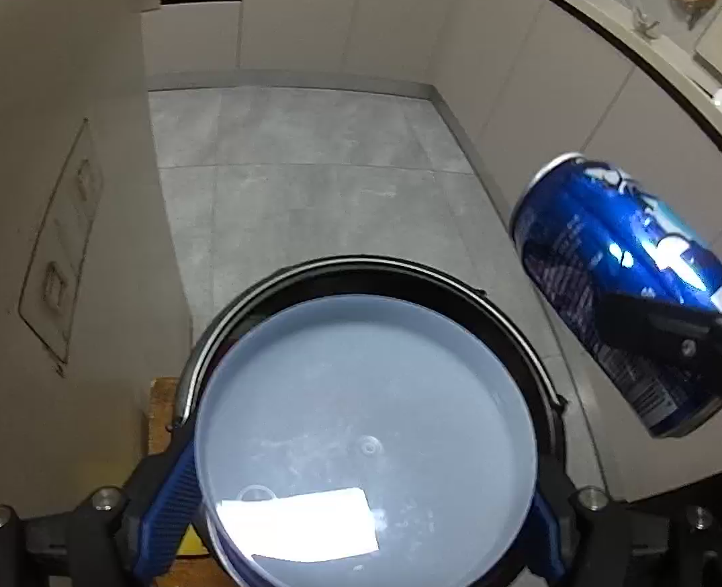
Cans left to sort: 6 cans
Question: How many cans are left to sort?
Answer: There are 6 cans left to sort.

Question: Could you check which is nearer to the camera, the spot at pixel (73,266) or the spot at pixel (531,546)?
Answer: spot at pixel (531,546)

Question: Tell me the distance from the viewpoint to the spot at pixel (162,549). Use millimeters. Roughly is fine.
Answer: 66

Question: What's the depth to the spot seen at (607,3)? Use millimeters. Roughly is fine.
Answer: 1039

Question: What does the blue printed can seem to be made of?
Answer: Thin metal

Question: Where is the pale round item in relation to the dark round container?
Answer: The pale round item is over the opening of the dark round container.

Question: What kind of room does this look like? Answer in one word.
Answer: Kitchen

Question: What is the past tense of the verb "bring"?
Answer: The past tense of "bring" is "brought".

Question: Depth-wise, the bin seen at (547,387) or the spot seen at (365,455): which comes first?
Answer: spot seen at (365,455)

